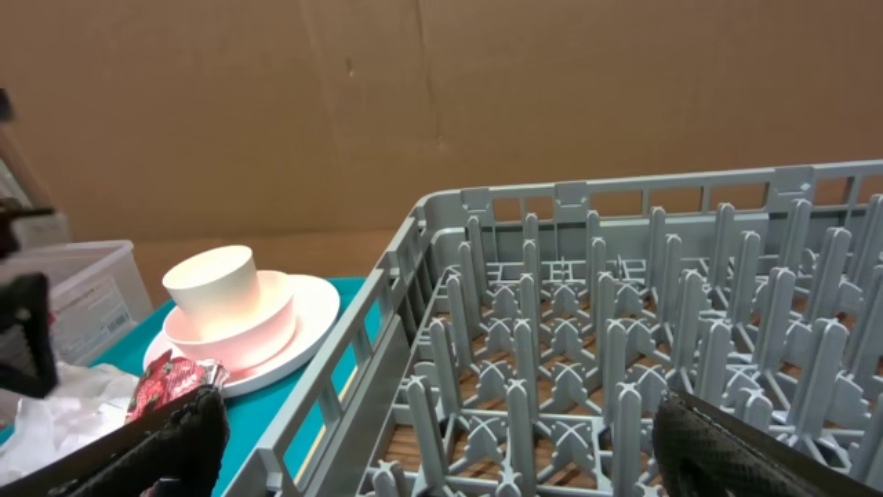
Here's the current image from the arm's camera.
**Left/right offset of the grey dish rack at (622,344) with respect to the end effector?**
Right by 10.4 cm

**How much more must the gripper move forward for its fingers to be level with the grey dish rack at (622,344)?**
13.6 cm

**need to line the fingers up with the small white cup at (221,282), which way, left or right?**
Left

**How far forward must the end effector still travel before its fingertips draw level with the small white cup at (221,282)?**
25.9 cm

